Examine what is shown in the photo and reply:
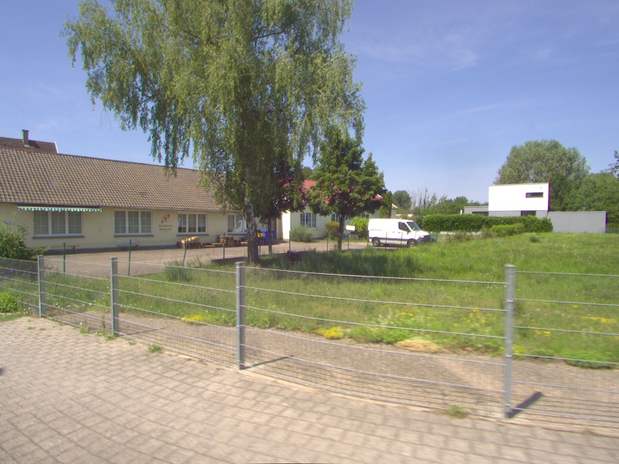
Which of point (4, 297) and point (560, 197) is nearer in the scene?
point (4, 297)

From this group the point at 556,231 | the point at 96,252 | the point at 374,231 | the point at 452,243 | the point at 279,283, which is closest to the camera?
the point at 279,283

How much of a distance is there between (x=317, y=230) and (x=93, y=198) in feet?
73.7

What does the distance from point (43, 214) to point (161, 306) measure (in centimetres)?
2018

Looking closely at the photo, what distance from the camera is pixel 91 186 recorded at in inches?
990

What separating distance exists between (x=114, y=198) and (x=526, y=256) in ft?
87.4

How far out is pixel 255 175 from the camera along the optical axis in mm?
14370

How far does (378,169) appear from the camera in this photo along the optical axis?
88.3 feet

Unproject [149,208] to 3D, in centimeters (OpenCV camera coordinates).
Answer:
(-1136, -161, 2644)

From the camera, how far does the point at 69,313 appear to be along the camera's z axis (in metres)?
6.73

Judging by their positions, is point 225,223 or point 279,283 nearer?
point 279,283

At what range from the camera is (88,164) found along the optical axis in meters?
27.4

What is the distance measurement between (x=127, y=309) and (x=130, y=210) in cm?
2096

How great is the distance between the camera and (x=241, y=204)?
14.6 metres

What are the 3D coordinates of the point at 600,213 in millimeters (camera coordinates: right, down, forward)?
(36832, -2230, 50307)

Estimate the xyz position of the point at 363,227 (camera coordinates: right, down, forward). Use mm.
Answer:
(5964, -425, 42886)

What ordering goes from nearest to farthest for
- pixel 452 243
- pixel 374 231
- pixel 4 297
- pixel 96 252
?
1. pixel 4 297
2. pixel 96 252
3. pixel 452 243
4. pixel 374 231

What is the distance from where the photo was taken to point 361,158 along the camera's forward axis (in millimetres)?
24669

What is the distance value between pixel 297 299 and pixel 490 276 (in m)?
11.1

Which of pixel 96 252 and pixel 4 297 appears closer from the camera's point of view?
pixel 4 297

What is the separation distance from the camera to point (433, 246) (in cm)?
2791

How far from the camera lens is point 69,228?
23055mm

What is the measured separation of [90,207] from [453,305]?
22.6 metres
